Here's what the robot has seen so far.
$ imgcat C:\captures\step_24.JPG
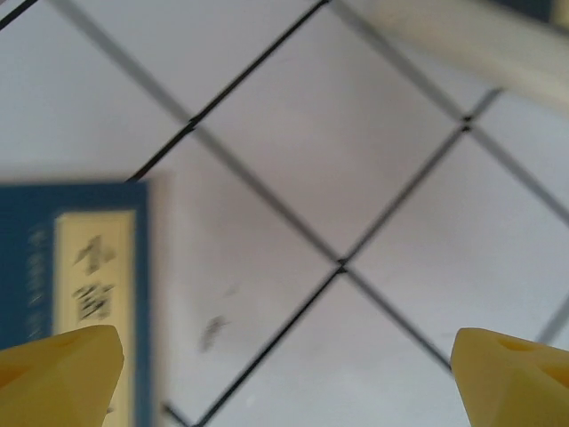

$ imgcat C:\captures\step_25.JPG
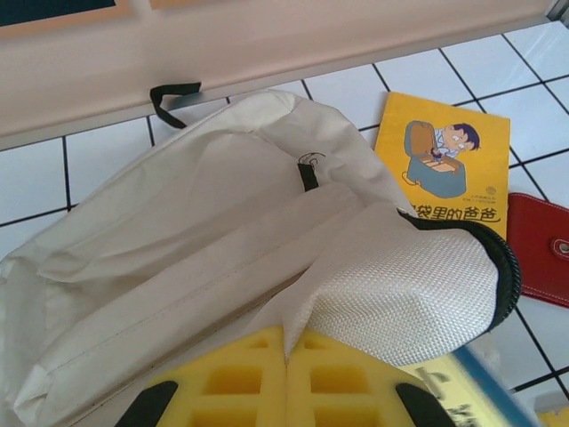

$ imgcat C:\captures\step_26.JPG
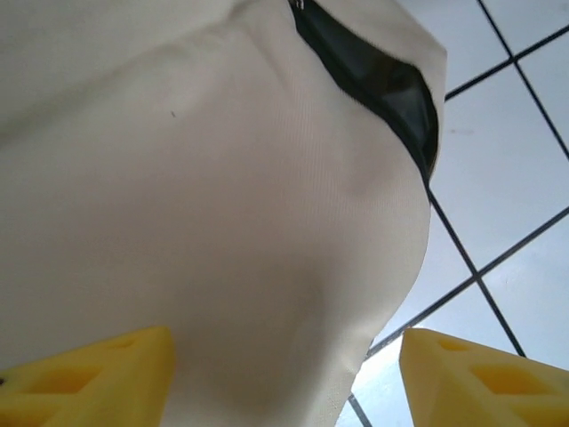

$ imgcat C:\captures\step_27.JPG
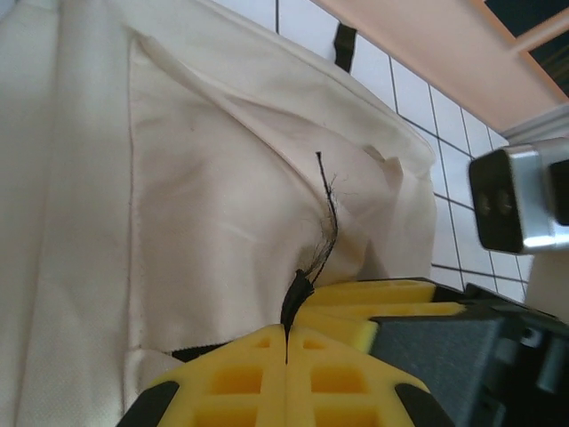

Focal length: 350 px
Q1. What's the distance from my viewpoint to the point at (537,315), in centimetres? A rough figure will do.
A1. about 11cm

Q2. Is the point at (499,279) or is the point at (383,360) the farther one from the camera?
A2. the point at (499,279)

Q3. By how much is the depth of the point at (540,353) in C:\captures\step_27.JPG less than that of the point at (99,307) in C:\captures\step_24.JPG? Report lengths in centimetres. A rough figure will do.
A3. 5cm

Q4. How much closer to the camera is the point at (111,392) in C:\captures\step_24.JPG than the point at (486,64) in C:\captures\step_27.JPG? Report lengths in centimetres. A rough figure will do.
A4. 48cm

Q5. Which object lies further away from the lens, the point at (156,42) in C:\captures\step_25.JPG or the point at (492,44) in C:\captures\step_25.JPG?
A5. the point at (492,44) in C:\captures\step_25.JPG

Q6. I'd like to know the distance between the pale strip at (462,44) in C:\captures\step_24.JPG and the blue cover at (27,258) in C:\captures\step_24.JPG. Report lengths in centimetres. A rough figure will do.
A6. about 23cm

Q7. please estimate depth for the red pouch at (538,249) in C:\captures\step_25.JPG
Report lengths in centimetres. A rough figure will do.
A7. about 34cm

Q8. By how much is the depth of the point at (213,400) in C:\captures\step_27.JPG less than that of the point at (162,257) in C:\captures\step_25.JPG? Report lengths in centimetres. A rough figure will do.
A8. 26cm

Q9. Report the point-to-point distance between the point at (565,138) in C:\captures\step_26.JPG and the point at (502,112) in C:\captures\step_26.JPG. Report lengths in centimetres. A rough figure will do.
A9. about 5cm

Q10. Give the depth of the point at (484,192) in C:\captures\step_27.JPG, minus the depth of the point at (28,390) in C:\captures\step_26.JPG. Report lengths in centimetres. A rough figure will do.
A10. 9cm

